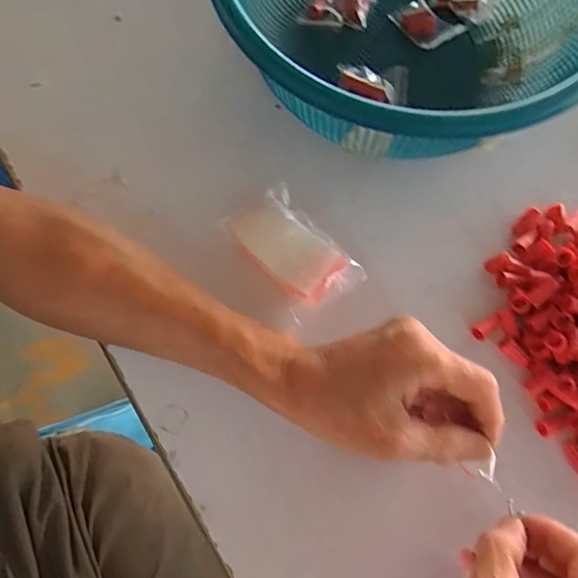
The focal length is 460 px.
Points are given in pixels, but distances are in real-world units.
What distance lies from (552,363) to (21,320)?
1.22 meters

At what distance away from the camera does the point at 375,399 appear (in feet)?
0.83

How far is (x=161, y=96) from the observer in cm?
74.3

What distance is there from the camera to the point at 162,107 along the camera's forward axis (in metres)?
0.77

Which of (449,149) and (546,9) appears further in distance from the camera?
(546,9)

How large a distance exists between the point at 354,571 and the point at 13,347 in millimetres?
1180

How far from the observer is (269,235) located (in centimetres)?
34.6

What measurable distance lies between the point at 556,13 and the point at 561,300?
239 mm

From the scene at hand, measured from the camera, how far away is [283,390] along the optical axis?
264 millimetres

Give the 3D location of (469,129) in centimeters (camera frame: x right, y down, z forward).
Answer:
(10.8, -9.6, 27.3)

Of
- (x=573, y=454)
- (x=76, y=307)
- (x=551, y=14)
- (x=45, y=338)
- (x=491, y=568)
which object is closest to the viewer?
(x=491, y=568)

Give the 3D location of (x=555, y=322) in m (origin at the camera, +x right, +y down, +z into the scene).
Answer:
(0.187, 0.023, 0.319)

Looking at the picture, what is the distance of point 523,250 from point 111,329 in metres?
0.30

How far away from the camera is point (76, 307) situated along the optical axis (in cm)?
28.1

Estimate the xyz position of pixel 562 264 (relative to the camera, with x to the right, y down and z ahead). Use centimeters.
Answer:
(19.6, -1.8, 32.6)

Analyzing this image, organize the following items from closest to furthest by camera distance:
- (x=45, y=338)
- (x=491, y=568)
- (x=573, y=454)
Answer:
(x=491, y=568), (x=573, y=454), (x=45, y=338)

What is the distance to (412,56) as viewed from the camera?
1.281 feet

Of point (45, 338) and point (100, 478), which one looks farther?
point (45, 338)

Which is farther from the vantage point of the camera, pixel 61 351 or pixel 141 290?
pixel 61 351

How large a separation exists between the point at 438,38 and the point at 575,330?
265mm

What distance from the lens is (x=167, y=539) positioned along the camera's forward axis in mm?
388

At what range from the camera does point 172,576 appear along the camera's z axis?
1.246 ft

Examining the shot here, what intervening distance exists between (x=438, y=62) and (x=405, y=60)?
0.090 ft
